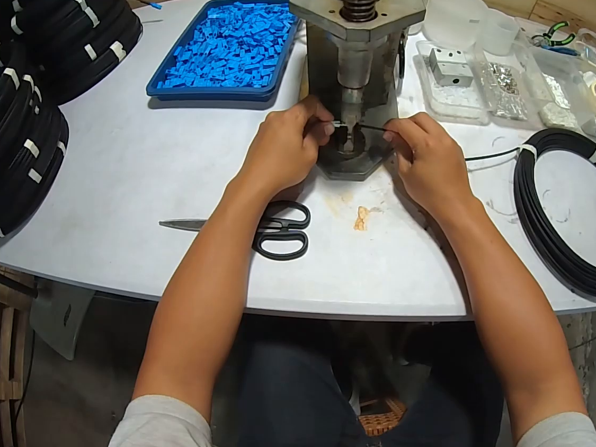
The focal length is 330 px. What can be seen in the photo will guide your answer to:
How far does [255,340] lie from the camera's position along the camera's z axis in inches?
18.61

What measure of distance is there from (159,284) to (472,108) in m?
0.54

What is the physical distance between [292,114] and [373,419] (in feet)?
1.84

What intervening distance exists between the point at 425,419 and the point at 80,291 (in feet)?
4.08

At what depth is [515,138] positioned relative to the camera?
0.44 m

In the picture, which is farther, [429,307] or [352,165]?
[352,165]

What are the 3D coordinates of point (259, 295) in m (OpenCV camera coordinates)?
(-0.046, 0.083, 0.372)

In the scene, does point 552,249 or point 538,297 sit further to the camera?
point 552,249

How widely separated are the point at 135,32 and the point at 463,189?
0.75 m

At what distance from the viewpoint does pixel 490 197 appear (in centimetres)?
40.4

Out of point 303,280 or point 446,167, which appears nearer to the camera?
point 446,167

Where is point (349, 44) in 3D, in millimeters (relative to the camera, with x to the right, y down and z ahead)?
(41, -161, 260)

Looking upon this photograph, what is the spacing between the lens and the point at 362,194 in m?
0.42

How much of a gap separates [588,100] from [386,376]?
0.96m

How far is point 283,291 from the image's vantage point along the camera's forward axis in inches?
14.60

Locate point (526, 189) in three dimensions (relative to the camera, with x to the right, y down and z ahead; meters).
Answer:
(0.314, -0.049, 0.369)

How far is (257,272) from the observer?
382 millimetres

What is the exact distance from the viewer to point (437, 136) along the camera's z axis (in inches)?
13.05

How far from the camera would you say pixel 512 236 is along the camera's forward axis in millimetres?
379

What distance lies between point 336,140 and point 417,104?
6.61 inches

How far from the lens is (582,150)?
405 mm
